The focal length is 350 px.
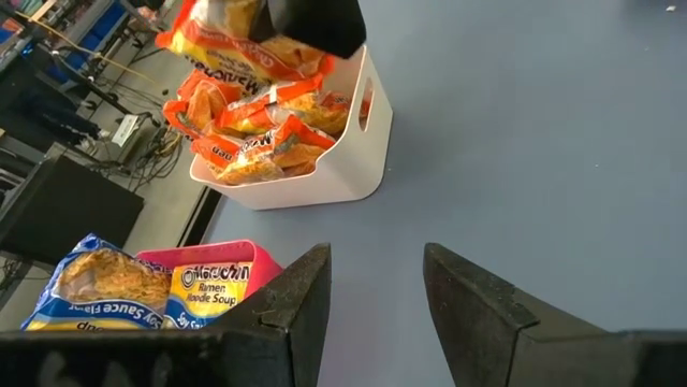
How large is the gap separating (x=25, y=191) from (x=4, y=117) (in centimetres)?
67.7

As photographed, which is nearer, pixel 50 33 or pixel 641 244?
pixel 641 244

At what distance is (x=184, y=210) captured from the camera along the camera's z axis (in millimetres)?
2098

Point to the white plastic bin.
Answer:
(323, 177)

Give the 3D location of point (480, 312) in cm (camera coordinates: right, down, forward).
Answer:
(2.7, 2.3, 7.0)

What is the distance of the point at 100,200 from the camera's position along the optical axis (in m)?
2.15

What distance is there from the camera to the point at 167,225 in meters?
2.10

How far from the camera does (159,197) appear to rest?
2.33m

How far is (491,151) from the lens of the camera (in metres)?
0.29

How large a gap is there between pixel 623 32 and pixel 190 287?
44.8cm

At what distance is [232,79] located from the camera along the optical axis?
333 mm

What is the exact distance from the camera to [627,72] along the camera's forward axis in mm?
267

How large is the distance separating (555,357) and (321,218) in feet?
1.01

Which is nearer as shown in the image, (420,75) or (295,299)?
(295,299)

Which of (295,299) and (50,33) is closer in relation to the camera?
(295,299)

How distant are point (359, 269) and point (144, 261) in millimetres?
226

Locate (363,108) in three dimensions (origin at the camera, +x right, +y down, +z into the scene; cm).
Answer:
(1.5, -8.0, 31.5)

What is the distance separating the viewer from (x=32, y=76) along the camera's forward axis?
238.9cm
